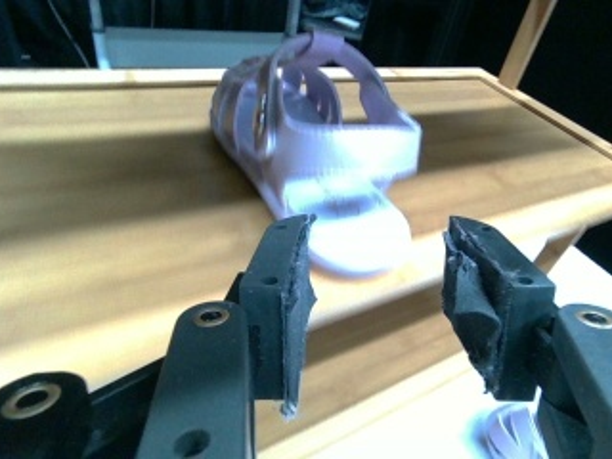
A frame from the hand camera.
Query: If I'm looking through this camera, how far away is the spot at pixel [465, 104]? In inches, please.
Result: About 14.5 inches
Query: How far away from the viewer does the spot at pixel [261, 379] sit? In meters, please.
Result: About 0.080 meters
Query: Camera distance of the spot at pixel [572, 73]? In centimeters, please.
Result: About 88.8 centimeters
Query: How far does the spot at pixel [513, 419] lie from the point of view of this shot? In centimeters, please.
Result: About 31.8 centimeters
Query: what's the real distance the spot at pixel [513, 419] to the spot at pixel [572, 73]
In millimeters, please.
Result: About 882 millimeters
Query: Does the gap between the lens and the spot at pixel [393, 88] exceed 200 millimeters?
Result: Yes
